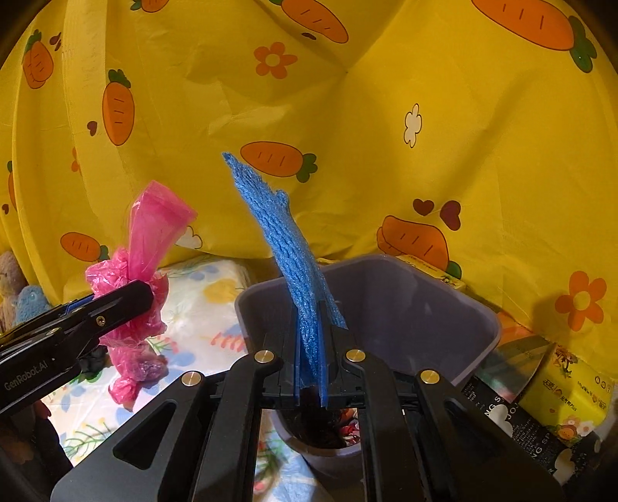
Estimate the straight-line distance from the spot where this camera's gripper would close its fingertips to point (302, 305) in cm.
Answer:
3.0

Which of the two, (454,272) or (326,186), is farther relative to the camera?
(326,186)

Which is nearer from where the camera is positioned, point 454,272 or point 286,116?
point 454,272

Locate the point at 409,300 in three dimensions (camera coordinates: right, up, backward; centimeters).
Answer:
(14.4, -6.7, -31.0)

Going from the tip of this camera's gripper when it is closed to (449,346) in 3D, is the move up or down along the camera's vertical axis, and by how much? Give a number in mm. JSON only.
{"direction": "down", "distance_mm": 80}

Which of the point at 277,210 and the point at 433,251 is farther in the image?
the point at 433,251

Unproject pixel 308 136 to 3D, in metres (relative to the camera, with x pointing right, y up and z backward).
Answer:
(0.003, 0.248, -0.468)

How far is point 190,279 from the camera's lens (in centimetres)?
43.7

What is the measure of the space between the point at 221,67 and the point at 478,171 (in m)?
0.500

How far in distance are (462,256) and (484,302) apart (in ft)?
0.288

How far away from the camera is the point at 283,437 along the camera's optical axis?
0.383ft

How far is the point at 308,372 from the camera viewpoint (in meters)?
0.095

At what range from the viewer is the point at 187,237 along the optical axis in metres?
0.438

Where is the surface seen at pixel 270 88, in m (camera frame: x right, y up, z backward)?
(-0.075, 0.335, -0.397)

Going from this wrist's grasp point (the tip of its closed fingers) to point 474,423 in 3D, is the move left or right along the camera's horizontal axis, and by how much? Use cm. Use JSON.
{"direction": "right", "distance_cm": 4.8}

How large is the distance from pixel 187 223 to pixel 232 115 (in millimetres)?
414

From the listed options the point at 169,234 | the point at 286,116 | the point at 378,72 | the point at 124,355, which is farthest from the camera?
the point at 286,116

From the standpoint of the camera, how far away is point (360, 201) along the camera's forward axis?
513mm

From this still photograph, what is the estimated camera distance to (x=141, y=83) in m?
0.307

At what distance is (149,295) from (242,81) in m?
0.464

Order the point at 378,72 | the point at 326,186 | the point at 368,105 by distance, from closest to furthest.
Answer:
the point at 378,72, the point at 368,105, the point at 326,186

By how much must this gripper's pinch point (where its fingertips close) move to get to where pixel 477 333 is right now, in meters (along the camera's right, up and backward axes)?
(0.186, -0.052, -0.073)

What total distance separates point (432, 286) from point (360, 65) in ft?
1.384

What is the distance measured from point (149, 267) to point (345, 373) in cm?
12.0

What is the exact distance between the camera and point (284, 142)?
46.4 centimetres

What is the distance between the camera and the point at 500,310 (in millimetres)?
272

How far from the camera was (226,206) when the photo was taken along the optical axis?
0.492m
